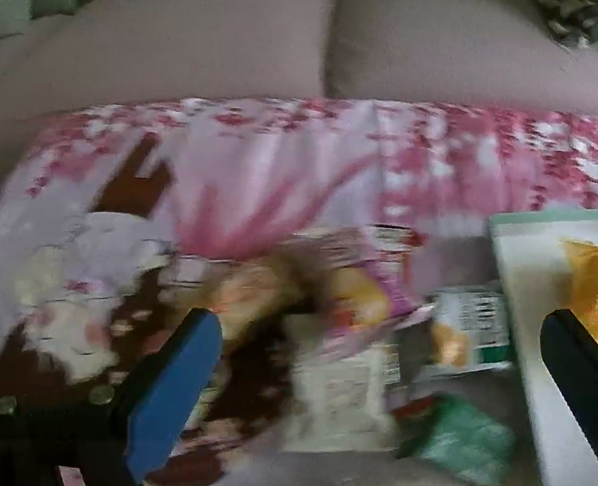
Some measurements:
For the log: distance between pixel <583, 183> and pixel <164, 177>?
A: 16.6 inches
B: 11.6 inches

A

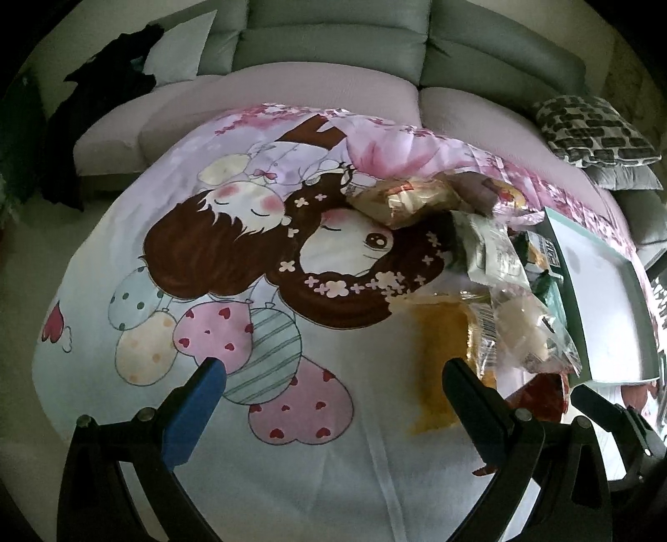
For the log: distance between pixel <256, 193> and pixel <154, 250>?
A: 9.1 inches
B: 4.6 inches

B

